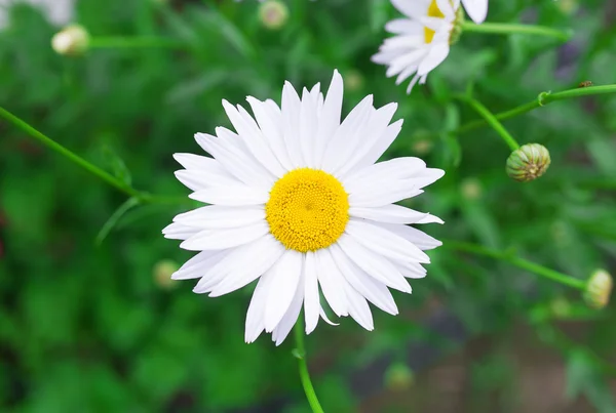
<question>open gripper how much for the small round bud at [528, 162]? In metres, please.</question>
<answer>0.010 metres</answer>
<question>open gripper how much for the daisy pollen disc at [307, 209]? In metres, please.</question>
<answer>0.019 metres</answer>
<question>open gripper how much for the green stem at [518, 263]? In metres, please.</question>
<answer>0.002 metres</answer>
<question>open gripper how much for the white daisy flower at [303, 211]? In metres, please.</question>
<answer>0.062 metres</answer>
